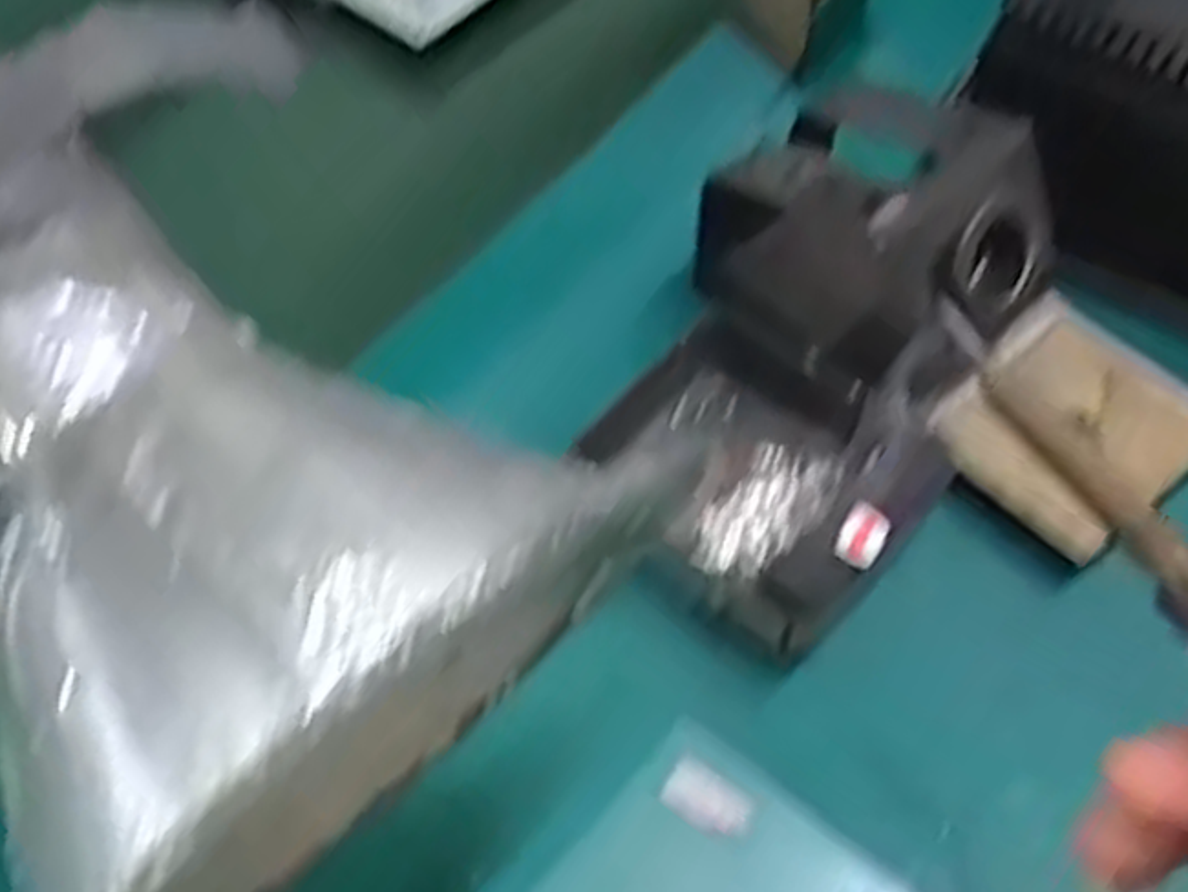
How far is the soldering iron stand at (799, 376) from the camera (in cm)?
41.9
